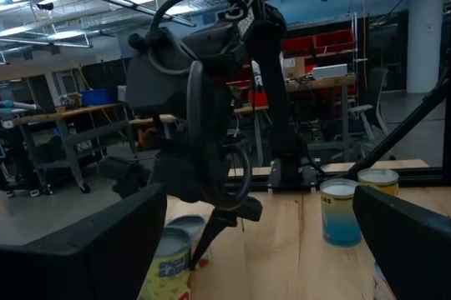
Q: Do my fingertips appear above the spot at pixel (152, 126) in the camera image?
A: No.
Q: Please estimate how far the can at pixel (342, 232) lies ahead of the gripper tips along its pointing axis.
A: The can at pixel (342, 232) is 28.3 centimetres ahead.
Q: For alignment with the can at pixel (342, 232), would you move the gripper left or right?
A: It's right for the can at pixel (342, 232).
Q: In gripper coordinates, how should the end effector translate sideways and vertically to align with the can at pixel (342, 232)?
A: Move the gripper 15.6 centimetres to the right and 22.5 centimetres down.
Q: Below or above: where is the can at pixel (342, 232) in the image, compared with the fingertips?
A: In the image, the can at pixel (342, 232) is below the fingertips.
